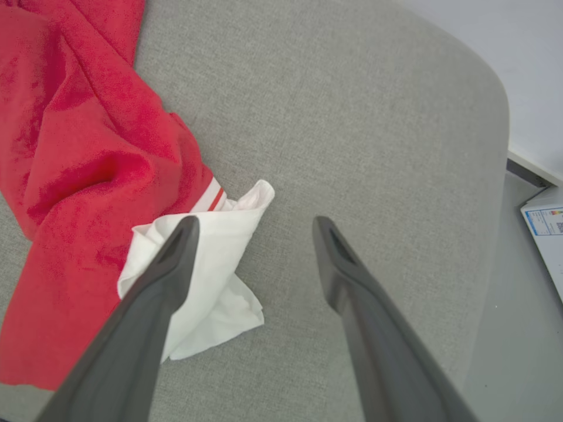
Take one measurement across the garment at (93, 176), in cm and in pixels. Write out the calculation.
Real size ≈ 13.0 cm
Edges: (2, 193), (201, 158)
Apparent size = √((201 − 2)² + (193 − 158)²) = 202 px
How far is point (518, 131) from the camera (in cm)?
62.3
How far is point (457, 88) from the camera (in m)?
0.315
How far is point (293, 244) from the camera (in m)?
0.236
